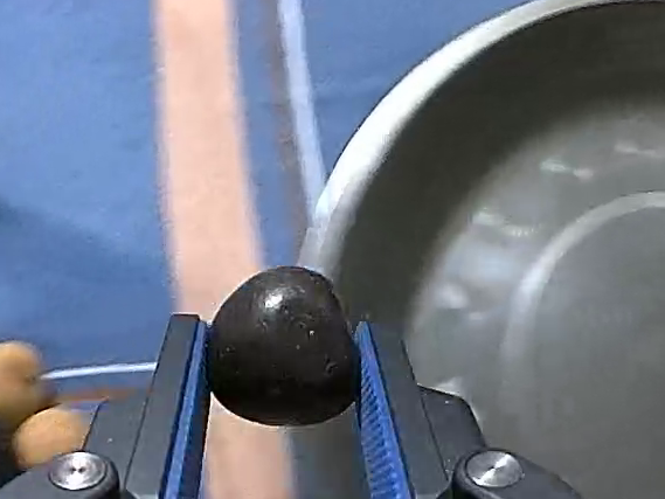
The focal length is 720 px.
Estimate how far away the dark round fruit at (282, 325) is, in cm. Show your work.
True size ≈ 2.6 cm
Edge pixels: (282, 267), (282, 424)
Apparent size = 424 - 267 = 157 px
Distance = focal length * true size / apparent size = 720 * 2.6 / 157 = 11.9 cm
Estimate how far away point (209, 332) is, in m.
0.118
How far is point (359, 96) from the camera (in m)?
0.230
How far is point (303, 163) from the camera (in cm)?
22.2
